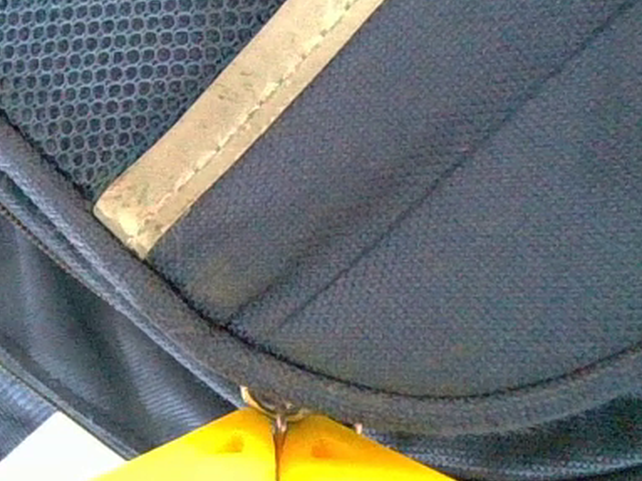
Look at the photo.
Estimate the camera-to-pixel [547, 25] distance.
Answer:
8.7 cm
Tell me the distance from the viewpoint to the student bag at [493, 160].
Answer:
9.1 cm
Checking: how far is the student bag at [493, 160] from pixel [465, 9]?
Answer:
2.1 cm
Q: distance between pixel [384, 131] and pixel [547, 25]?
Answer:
2.5 cm
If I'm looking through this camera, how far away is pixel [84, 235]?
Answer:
9.3 cm
